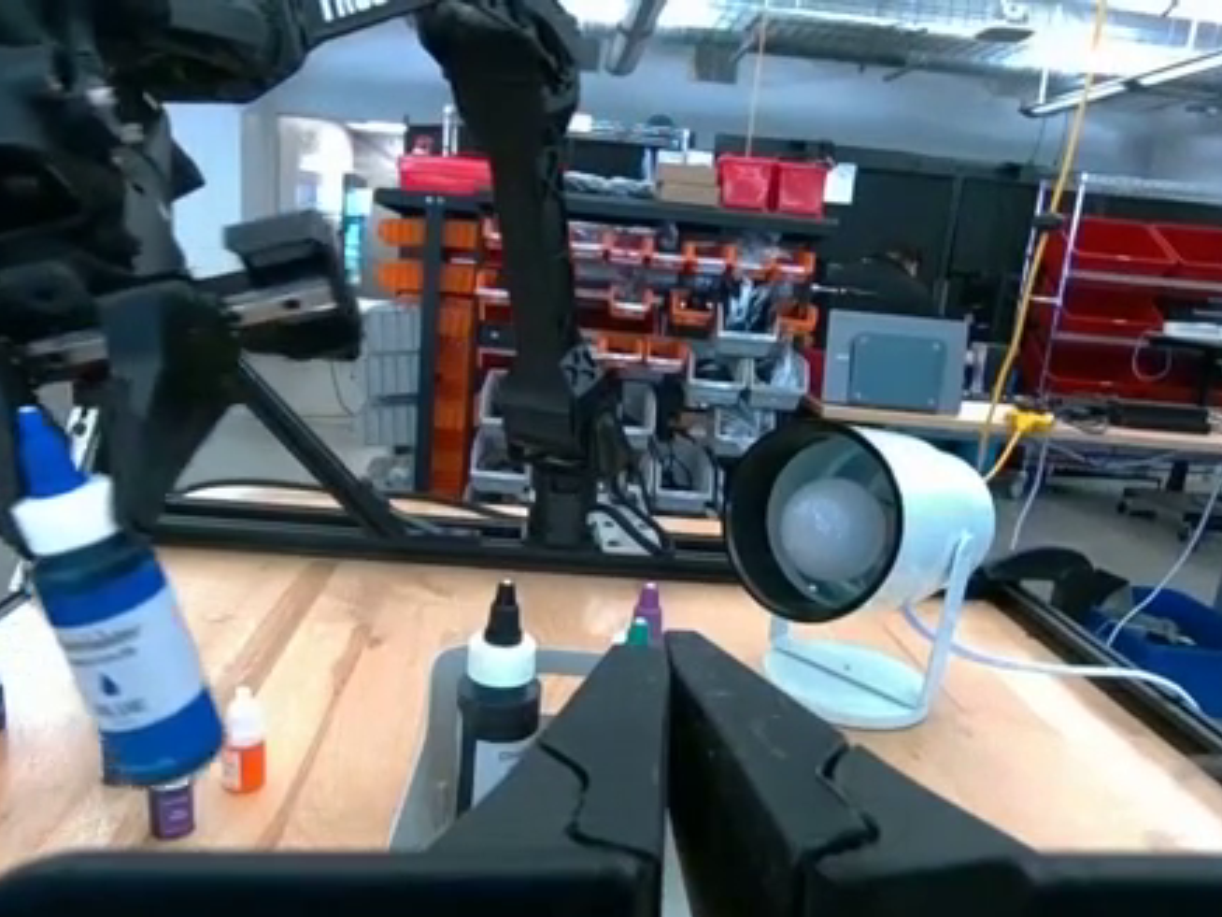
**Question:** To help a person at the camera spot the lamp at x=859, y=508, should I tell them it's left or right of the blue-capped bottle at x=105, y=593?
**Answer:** Right

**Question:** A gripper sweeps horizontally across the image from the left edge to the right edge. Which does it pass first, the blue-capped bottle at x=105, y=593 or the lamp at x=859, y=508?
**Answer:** The blue-capped bottle

